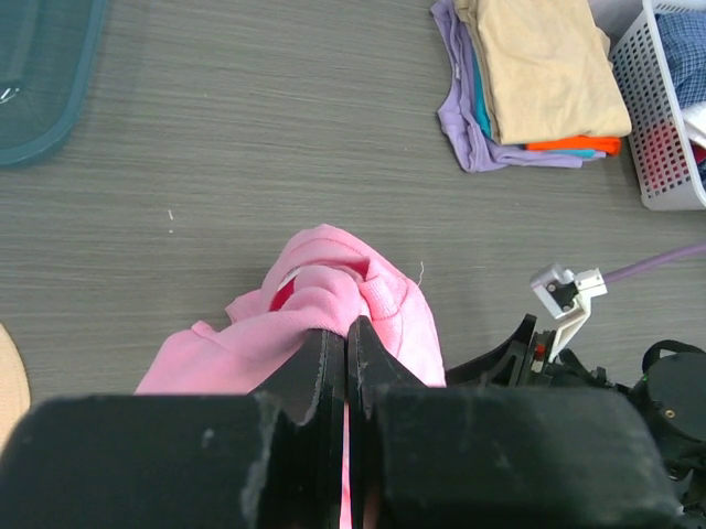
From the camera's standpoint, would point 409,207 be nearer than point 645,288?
Yes

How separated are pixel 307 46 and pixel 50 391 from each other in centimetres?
46.8

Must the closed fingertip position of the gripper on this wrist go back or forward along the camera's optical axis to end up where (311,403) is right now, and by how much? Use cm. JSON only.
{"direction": "back", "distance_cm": 7.9}

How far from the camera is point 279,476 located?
40 millimetres

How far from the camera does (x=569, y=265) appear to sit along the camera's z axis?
0.599 m

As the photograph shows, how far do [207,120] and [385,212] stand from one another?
22.6 centimetres

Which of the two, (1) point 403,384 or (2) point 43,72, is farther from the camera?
(2) point 43,72

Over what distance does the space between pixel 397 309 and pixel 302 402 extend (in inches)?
3.60

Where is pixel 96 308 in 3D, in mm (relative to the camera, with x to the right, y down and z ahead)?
(-242, 39, 403)

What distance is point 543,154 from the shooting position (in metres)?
0.594

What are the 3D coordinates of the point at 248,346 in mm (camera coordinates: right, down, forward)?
(-40, 30, 163)

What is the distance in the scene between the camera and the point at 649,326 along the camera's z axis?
623 mm

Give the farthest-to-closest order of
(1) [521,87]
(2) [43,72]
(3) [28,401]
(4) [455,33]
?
(4) [455,33] → (1) [521,87] → (2) [43,72] → (3) [28,401]

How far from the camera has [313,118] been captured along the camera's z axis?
0.520 m

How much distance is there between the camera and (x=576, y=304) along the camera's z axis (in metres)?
0.338

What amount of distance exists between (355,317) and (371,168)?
42.1 centimetres

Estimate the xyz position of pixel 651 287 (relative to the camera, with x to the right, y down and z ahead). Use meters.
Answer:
(0.445, 0.030, 0.641)

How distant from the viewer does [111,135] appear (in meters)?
0.441

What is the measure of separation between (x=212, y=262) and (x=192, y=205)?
2.55 inches

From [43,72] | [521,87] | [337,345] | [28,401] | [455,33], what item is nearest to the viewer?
[337,345]

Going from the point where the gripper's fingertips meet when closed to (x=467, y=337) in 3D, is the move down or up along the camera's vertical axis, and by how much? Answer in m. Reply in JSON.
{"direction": "down", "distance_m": 0.067}

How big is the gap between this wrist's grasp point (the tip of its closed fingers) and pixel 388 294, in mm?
21

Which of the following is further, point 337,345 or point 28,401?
point 28,401

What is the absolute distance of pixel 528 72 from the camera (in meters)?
0.564

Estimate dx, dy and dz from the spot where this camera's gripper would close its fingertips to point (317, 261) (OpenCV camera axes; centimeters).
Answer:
(-1.2, -2.0, 3.6)

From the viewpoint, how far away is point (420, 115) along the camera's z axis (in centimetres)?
57.2

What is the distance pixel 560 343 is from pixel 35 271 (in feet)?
1.519
